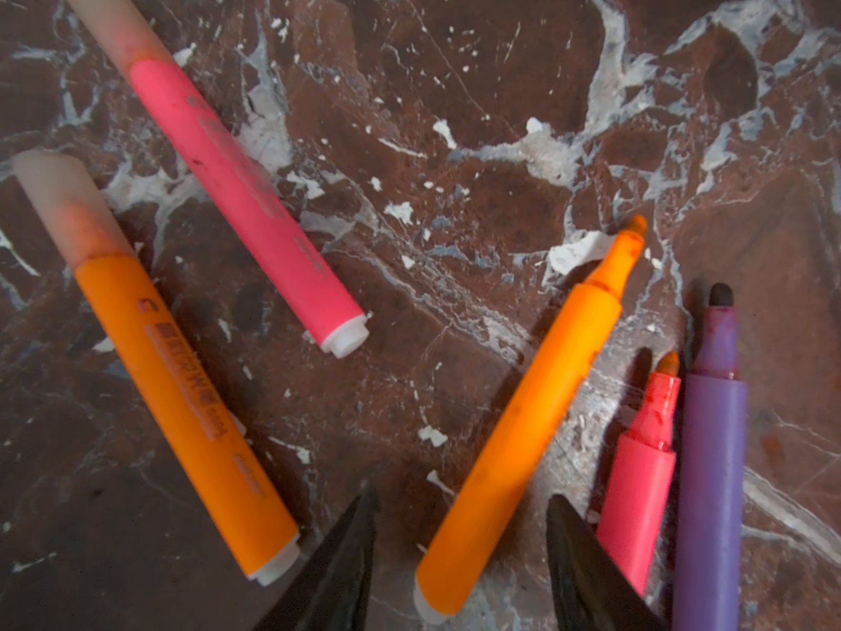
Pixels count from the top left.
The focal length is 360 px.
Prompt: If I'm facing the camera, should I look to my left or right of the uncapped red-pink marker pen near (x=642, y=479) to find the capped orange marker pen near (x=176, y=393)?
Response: right

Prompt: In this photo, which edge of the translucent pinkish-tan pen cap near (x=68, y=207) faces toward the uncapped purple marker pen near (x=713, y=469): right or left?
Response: right

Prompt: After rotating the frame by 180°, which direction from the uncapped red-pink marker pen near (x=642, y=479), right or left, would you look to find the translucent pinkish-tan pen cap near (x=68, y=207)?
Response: right

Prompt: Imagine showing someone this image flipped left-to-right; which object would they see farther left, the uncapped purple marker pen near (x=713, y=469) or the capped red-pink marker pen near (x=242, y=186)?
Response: the uncapped purple marker pen

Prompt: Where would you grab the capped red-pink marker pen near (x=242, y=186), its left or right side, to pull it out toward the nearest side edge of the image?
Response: left

